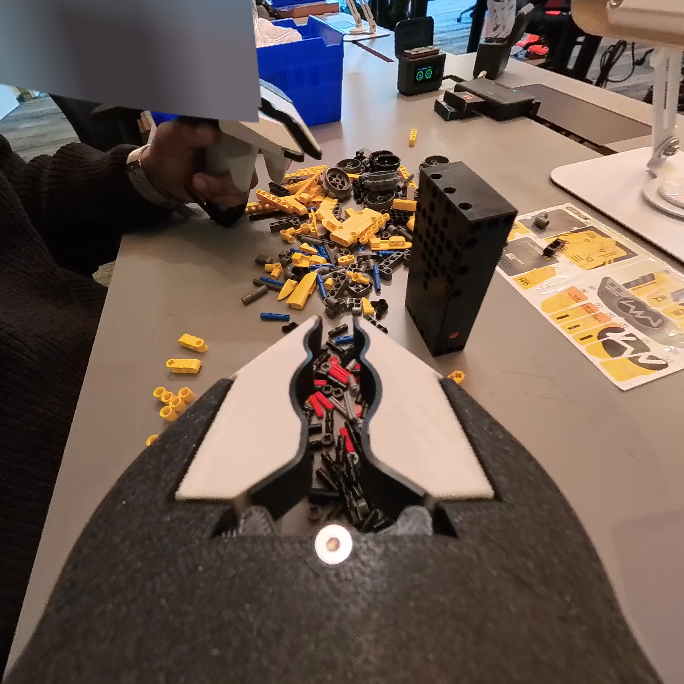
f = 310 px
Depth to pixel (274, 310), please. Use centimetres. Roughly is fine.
26 centimetres
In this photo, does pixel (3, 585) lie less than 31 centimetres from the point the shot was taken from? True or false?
True
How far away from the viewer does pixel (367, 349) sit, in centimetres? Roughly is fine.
11 centimetres
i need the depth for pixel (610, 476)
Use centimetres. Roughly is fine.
16 centimetres
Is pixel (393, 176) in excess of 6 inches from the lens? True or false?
True
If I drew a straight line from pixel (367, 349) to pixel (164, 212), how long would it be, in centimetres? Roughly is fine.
36 centimetres
